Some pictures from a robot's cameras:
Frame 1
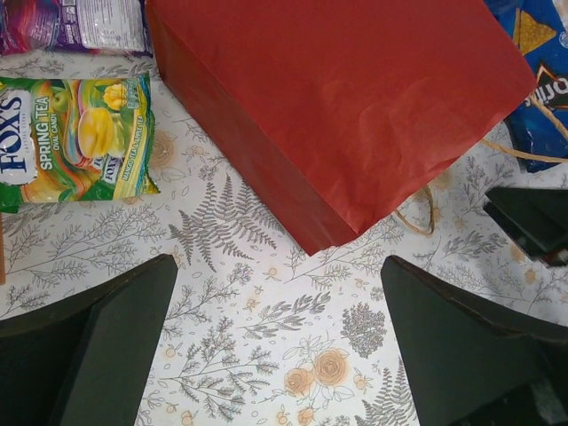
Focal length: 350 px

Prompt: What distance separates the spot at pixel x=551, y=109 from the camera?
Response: approx. 52.0 centimetres

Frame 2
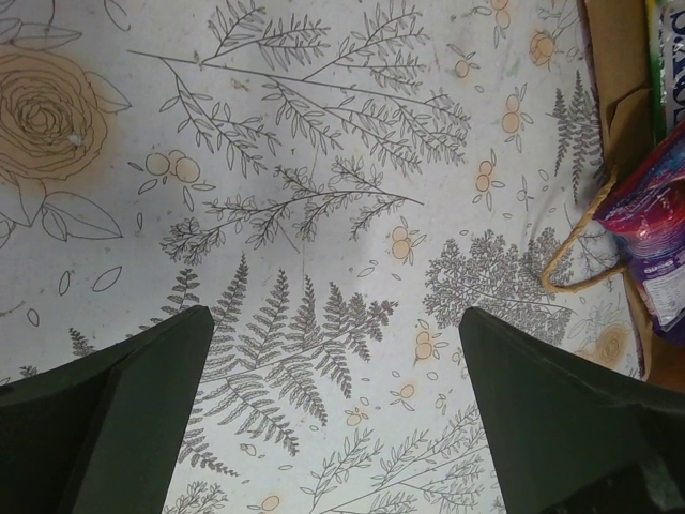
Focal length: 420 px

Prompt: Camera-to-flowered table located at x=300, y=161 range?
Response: approx. 17.7 centimetres

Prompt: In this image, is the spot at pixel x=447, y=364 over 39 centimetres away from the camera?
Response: no

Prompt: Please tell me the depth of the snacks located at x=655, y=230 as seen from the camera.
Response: approx. 25.2 centimetres

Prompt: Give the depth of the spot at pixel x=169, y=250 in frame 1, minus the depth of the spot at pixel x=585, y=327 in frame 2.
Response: 7.5 centimetres

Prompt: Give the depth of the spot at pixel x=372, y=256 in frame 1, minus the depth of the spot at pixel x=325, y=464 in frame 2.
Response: 21.5 centimetres

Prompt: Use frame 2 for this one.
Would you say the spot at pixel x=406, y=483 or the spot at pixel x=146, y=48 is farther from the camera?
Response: the spot at pixel x=406, y=483

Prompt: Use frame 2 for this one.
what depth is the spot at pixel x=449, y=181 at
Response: approx. 21.4 centimetres

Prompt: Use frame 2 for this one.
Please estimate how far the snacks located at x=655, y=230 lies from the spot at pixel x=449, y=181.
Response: approx. 14.4 centimetres

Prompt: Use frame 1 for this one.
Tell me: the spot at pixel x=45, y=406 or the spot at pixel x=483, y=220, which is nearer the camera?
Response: the spot at pixel x=45, y=406

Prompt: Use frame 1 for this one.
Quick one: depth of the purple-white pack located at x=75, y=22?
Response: approx. 34.9 centimetres

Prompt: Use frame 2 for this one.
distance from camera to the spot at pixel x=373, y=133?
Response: approx. 19.0 centimetres

